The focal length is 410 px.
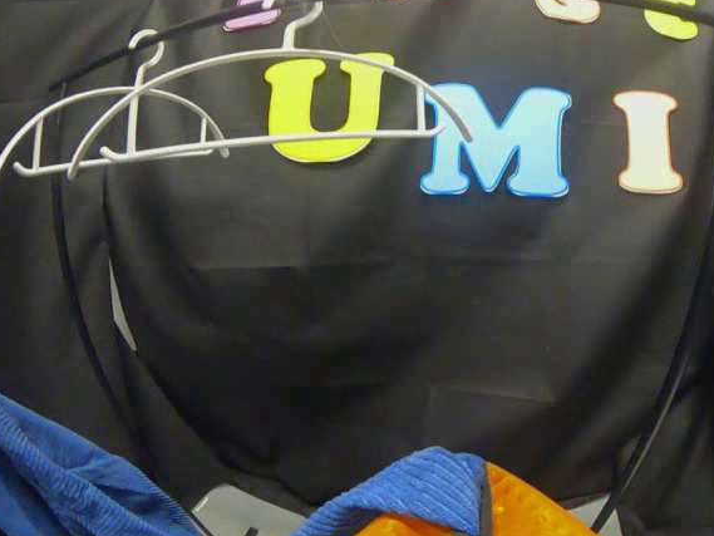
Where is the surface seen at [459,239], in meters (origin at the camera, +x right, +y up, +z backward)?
(0.225, 0.073, -0.864)

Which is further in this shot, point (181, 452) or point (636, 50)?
point (181, 452)

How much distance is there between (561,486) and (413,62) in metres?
1.410

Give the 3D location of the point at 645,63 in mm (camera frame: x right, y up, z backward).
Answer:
(656, 606, -681)

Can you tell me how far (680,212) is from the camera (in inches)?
28.32

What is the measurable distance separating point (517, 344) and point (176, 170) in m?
0.989

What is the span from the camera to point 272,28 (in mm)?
897

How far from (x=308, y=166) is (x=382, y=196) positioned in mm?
194

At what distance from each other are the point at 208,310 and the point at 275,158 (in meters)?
0.465

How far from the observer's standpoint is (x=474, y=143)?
0.834 metres

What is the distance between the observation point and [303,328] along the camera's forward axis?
968 mm

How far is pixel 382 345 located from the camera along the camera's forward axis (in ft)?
3.060

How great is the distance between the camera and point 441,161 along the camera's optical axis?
855 millimetres

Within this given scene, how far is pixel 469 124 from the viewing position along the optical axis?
830mm

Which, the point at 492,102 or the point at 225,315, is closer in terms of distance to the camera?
the point at 492,102

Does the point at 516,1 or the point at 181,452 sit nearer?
the point at 516,1

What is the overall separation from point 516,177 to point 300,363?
0.722 m

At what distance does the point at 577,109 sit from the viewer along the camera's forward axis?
759mm

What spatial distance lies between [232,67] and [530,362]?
1.160 metres

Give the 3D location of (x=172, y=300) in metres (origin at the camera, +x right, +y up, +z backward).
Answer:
(-0.522, -0.092, -1.032)

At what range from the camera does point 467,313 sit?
0.881 metres
